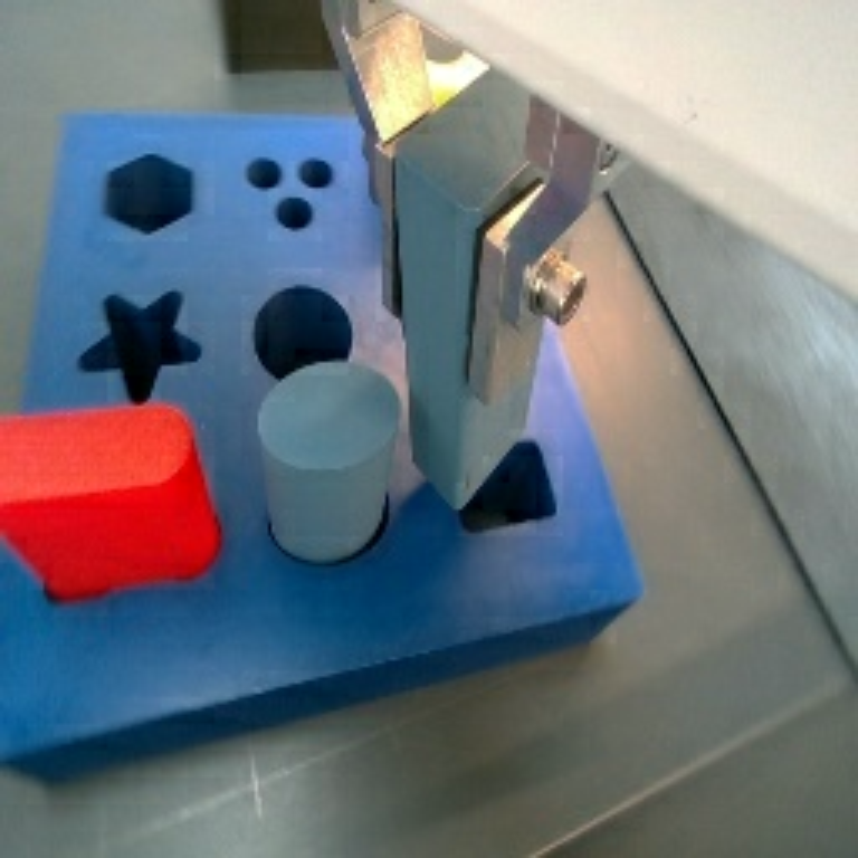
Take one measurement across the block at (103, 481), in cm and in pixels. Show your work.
Physical size ≈ 5.1 cm
Opposite edges: (97, 409), (114, 589)
Apparent size = √((114 − 97)² + (589 − 409)²) = 181 px
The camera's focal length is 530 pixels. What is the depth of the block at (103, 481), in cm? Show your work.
Distance = focal length × physical size / apparent size = 530 × 5.1 / 181 = 14.9 cm
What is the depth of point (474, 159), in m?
0.12
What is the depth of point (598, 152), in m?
0.09
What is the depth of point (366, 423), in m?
0.16
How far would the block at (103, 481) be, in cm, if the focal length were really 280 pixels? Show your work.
Distance = focal length × physical size / apparent size = 280 × 5.1 / 181 = 7.9 cm
